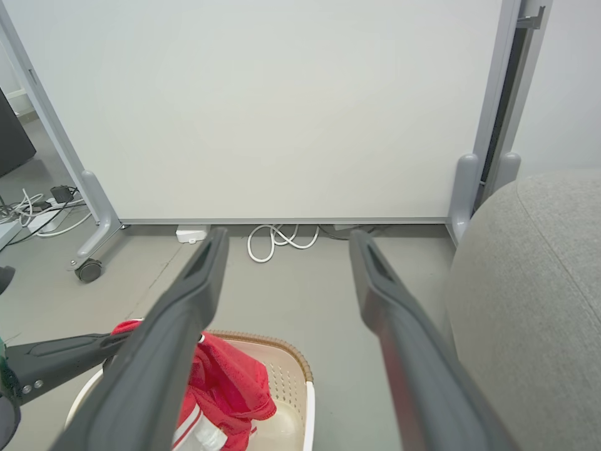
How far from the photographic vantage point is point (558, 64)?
1.729 feet

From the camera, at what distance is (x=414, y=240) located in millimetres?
813

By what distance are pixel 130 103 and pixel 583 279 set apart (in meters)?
0.82

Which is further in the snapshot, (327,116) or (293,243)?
(293,243)

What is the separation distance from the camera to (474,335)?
364 millimetres

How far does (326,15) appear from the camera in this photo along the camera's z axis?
0.53 metres

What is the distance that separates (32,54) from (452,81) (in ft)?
2.95

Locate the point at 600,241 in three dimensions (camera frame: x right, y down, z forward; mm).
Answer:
(261, 14, 259)

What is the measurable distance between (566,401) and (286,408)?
0.39 metres

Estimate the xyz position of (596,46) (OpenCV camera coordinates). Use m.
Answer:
(0.510, -0.308, 0.500)

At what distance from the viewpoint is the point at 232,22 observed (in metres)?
0.56

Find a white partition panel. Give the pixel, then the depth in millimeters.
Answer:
(269, 106), 644 millimeters

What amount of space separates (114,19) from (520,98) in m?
0.81

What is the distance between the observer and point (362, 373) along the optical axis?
1.791 feet

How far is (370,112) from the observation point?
2.048ft

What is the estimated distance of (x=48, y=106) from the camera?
0.71m

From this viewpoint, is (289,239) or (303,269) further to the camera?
(289,239)

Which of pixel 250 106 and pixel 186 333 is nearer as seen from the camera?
pixel 186 333
